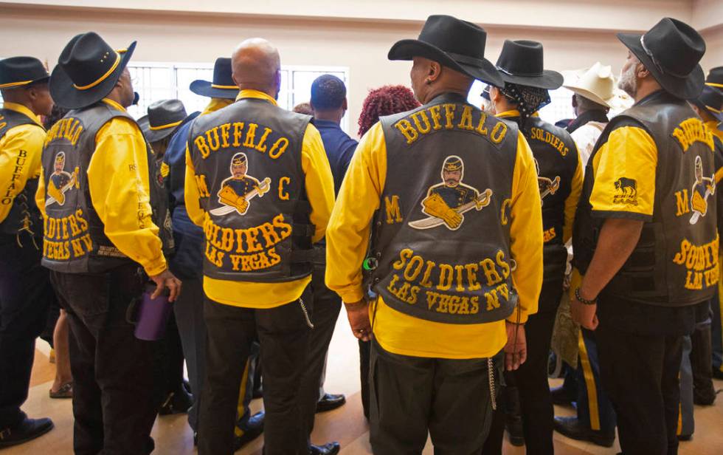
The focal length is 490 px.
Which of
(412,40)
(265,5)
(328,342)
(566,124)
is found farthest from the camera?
(265,5)

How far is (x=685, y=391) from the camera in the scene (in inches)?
92.0

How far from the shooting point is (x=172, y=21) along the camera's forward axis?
620 centimetres

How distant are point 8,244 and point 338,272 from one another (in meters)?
1.91

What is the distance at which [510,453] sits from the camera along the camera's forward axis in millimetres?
2357

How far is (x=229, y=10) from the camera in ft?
19.7

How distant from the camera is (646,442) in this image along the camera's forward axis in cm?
177

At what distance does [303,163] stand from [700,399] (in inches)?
107

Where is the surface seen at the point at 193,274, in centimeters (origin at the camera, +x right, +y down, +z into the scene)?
(-77, 21, 222)

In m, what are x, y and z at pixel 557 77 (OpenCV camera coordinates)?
(0.78, -0.60, 1.94)

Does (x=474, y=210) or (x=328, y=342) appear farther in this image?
(x=328, y=342)

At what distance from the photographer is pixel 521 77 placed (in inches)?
73.9

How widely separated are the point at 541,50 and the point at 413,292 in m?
1.19

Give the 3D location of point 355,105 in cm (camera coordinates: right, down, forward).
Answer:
(-9, -173, 691)

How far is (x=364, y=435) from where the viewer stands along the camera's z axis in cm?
252

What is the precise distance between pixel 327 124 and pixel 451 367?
4.37 feet

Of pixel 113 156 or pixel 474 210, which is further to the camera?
pixel 113 156

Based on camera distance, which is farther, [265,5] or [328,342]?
[265,5]

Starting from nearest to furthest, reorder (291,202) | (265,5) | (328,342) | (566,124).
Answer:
(291,202) → (328,342) → (566,124) → (265,5)

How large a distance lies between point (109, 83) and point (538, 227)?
169cm

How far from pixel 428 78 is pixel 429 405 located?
3.20 ft

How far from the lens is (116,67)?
195cm

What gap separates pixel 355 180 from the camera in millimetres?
1410
